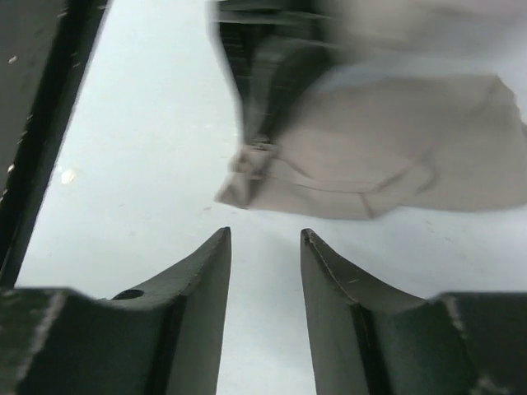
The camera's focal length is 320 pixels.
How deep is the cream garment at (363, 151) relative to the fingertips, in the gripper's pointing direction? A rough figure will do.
approximately 3 inches
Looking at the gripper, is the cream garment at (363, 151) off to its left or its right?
right
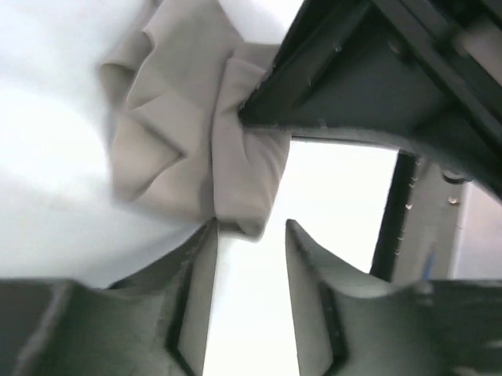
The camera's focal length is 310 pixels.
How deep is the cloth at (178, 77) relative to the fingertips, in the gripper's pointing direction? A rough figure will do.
approximately 2 inches
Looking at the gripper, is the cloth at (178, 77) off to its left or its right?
left
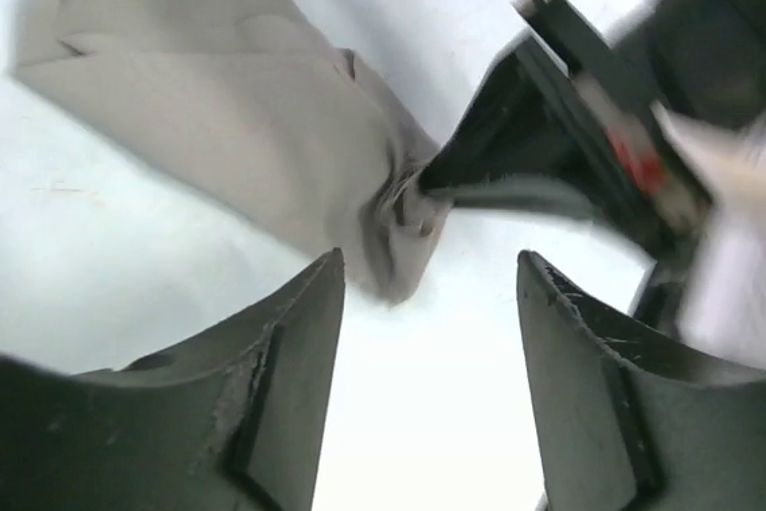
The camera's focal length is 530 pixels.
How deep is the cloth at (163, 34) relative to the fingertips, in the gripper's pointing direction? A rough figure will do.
approximately 3 inches
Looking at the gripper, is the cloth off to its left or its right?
left
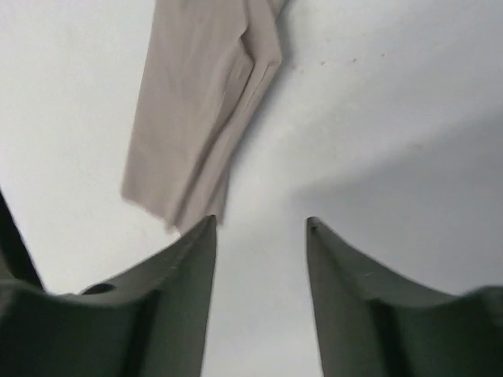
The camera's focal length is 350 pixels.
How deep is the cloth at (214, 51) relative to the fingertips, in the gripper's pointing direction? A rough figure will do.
approximately 4 inches
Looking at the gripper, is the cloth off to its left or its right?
left
